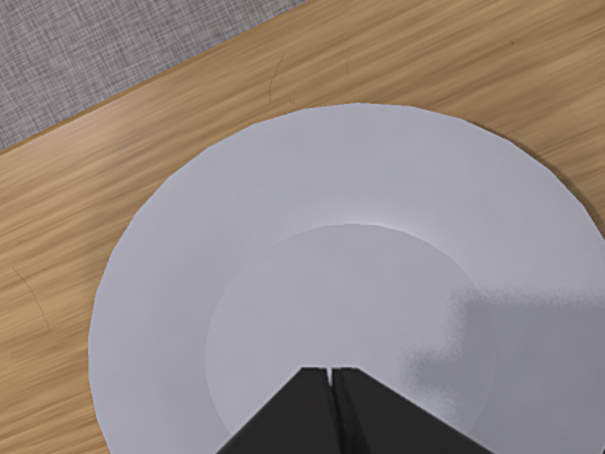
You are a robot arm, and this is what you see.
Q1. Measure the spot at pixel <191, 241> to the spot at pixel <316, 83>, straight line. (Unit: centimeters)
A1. approximately 7.2 centimeters

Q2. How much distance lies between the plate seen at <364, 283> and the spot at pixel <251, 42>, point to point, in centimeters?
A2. approximately 9.7 centimeters

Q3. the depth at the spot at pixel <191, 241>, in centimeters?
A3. approximately 18.1 centimeters

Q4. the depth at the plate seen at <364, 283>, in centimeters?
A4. approximately 19.4 centimeters

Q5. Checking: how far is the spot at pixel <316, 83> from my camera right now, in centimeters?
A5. approximately 18.4 centimeters

